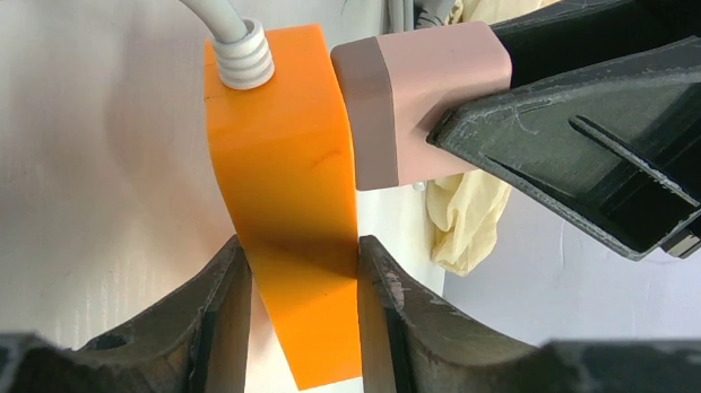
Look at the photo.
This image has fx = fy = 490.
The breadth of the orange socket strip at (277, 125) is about 0.030 metres.
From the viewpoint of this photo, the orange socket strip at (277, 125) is 0.105 metres away.
